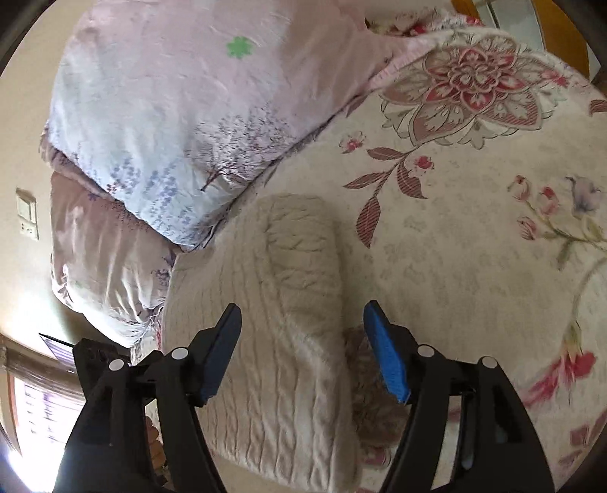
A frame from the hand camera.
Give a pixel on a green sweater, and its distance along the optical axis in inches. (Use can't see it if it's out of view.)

can't see it

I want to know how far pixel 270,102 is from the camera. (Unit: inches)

7.6in

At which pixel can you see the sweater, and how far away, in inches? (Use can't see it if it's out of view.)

288,341, 4.7in

